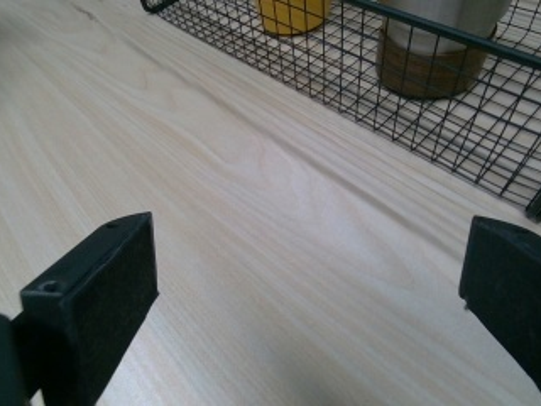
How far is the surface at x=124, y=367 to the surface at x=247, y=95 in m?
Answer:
Roughly 0.189m.
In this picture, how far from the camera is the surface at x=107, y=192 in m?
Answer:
Roughly 0.229m.
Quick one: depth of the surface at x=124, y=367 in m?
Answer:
Roughly 0.166m.
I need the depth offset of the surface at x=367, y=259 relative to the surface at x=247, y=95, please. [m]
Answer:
Roughly -0.085m.
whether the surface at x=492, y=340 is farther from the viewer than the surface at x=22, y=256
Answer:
No.
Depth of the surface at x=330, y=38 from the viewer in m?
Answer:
Roughly 0.292m.
